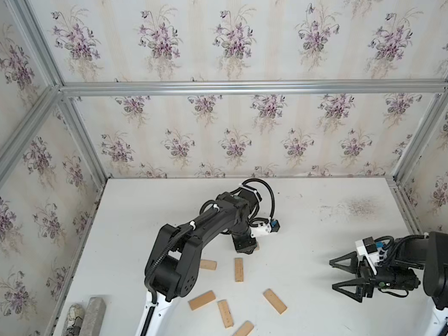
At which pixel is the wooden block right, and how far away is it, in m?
(273, 299), 0.913 m
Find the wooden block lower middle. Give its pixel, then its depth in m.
(226, 317), 0.873 m
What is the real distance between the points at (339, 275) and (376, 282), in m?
0.19
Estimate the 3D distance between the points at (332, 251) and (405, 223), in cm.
30.4
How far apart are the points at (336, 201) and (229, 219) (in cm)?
57.4
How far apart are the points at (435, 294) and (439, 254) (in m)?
0.07
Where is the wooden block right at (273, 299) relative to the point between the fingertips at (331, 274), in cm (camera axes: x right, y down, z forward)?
-14.8, 8.7, 6.8
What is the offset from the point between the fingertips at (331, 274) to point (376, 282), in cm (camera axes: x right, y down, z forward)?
9.6, 0.7, -6.0
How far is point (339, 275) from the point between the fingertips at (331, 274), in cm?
14.0
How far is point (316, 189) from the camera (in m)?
1.22
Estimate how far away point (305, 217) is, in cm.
111.7
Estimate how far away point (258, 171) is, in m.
1.25
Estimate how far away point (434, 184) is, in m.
1.07
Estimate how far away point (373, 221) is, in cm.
111.4
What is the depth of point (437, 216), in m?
1.07
